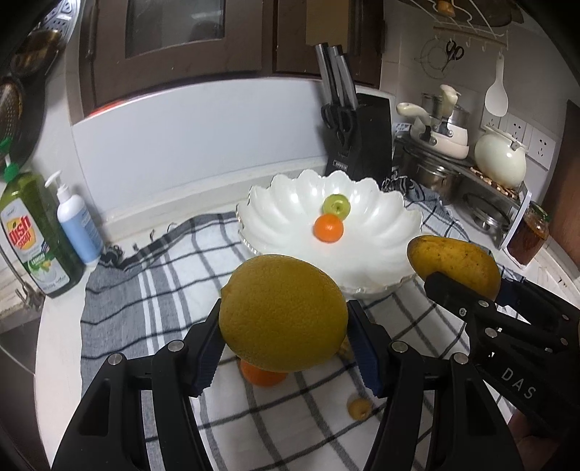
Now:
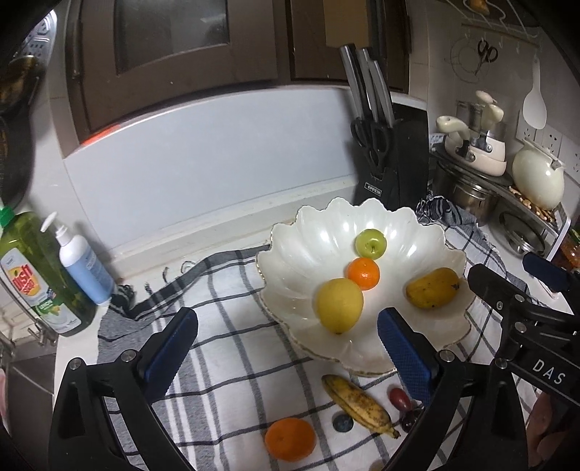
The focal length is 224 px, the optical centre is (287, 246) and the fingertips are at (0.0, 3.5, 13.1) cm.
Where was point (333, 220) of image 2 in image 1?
[303, 187]
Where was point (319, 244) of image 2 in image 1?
[290, 206]
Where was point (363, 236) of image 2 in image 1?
[329, 199]
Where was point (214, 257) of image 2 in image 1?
[198, 218]
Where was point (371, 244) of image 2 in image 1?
[336, 205]
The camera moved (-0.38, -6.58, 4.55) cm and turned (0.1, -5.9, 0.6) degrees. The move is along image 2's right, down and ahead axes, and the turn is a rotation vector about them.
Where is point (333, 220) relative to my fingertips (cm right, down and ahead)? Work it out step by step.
In image 1: (303, 187)
Lens distortion: small
Without the rotation = (303, 187) rotated by (-0.1, 5.9, -0.6) degrees = (326, 186)
Parallax in y = 186 - 220 = -34 px
Pixels from centre = 186 - 246 = -60 px
Depth = (focal length * move down - pixels from centre * move ahead) / parallax = (224 * (-6.58) - (-60) * 4.55) / (-34) = (-1473.92 - (-273)) / (-34) = -1200.92 / (-34) = 35.3 cm
Right of the camera ~ 7.4 cm
Down from the camera ~ -4.1 cm
From the fingertips = (right, down, depth) - fingertips = (7.4, -4.1, 35.3) - (0.0, 3.5, 13.1) = (7.4, -7.6, 22.2) cm
If I closed now, would that point be between the fingertips? no
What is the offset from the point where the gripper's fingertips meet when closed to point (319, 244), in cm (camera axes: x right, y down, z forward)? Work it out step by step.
In image 1: (290, 206)
Lens distortion: small
Without the rotation = (290, 206) rotated by (-0.1, 5.9, -0.6) degrees = (313, 206)
Parallax in y = 206 - 244 = -38 px
Pixels from centre = 206 - 246 = -40 px
Depth = (focal length * move down - pixels from centre * move ahead) / parallax = (224 * (-6.58) - (-40) * 4.55) / (-38) = (-1473.92 - (-182)) / (-38) = -1291.92 / (-38) = 34.0 cm
Right of the camera = (x - centre x) * depth / focal length = (319 - 287) * 34.0 / 224 = 4.9 cm
Down from the camera = (y - centre y) * depth / focal length = (244 - 246) * 34.0 / 224 = -0.3 cm
From the fingertips = (right, down, depth) - fingertips = (4.9, -0.3, 34.0) - (0.0, 3.5, 13.1) = (4.9, -3.8, 20.9) cm
If I closed now, would that point be between the fingertips? no
